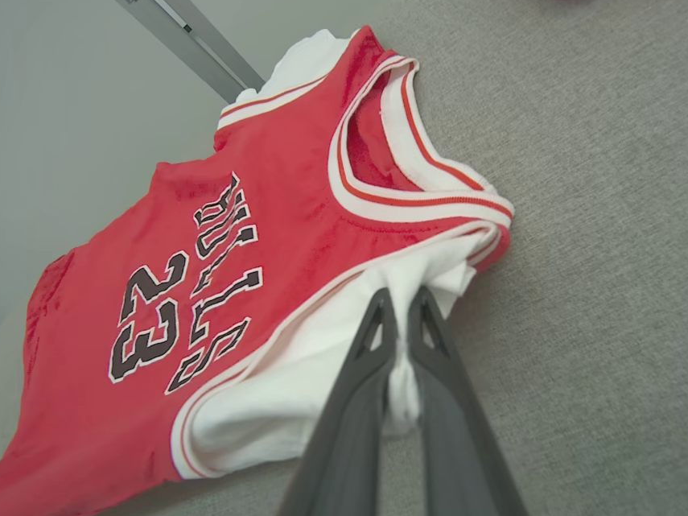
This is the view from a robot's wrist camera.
**hey which is further back, point 14,314 or point 602,463**
point 14,314

**How far does point 454,202 lie from the point of view of this shot?**
16.7 centimetres

**For this image, determine the depth of point 59,158.**
77.5 centimetres

**For my depth test, please say which of point 224,254 and point 162,183 is the farther object.**
point 162,183

**In three-dimensional space, how far apart are point 602,463 and point 14,314?**
67.4 centimetres

**How far away from the viewer does point 652,85 sit?**
15.9 centimetres

